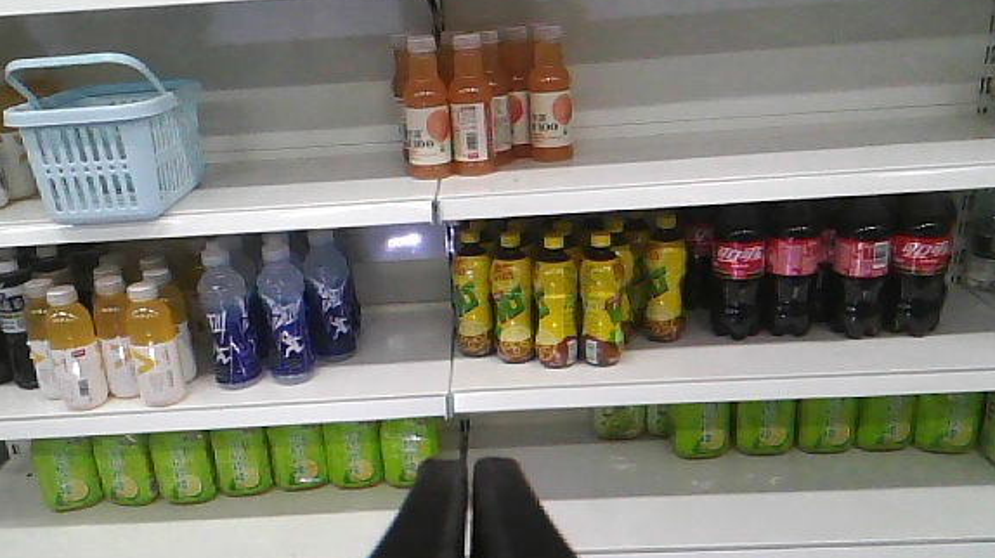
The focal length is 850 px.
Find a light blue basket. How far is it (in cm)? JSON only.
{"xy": [113, 151], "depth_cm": 103.9}
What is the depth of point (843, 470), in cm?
133.2
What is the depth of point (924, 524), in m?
1.372
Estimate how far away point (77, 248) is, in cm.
127.2
